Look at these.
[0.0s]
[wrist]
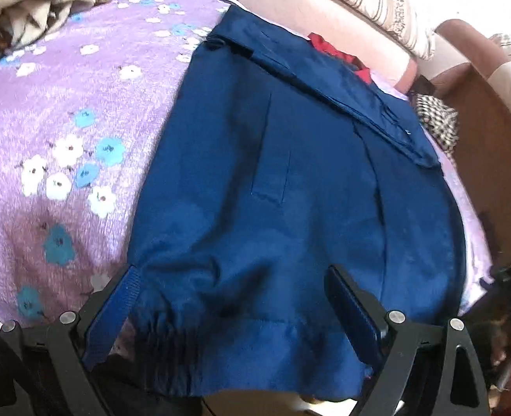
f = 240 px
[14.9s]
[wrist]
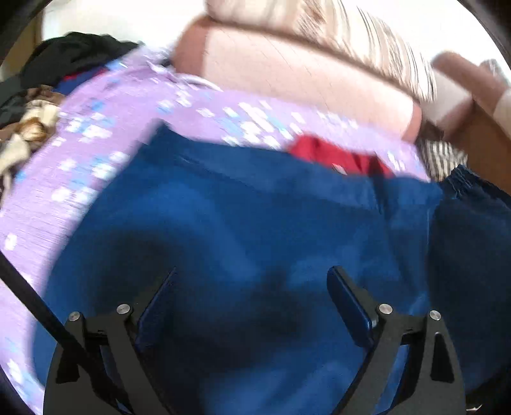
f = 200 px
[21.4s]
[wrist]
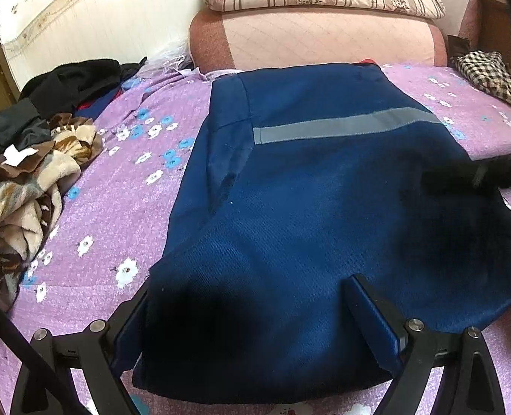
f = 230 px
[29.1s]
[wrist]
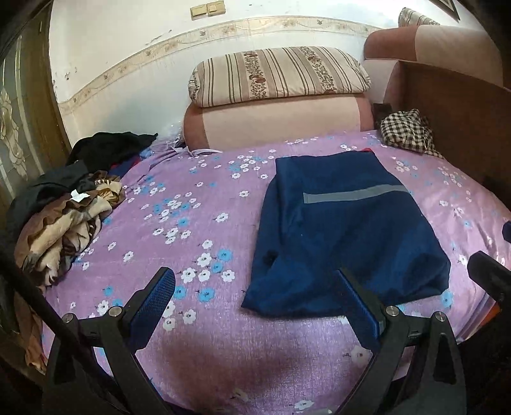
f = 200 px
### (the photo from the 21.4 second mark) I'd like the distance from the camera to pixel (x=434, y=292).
89 mm, roughly.

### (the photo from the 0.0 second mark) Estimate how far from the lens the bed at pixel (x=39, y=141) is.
Close to 114 mm.

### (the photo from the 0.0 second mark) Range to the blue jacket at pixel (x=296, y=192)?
Somewhere near 177 mm.

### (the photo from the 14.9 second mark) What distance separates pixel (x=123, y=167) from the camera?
Roughly 159 mm from the viewpoint.

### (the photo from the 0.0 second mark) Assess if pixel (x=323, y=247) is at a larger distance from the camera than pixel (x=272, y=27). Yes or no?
No

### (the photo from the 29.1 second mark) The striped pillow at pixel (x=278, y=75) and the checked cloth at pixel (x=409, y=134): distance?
Best guess: 499 mm.

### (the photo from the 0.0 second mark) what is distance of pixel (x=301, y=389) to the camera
About 114 mm.

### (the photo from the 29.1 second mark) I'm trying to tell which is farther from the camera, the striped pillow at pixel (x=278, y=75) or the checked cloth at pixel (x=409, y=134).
The striped pillow is farther.

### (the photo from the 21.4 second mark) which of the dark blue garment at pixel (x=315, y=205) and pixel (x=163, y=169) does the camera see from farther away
Pixel (x=163, y=169) is the farther one.

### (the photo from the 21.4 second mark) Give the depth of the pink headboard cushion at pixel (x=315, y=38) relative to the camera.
Looks like 435 mm.

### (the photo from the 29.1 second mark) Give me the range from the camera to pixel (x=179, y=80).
That's 742 mm.

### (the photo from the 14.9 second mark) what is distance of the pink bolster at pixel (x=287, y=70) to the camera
Looks like 363 mm.

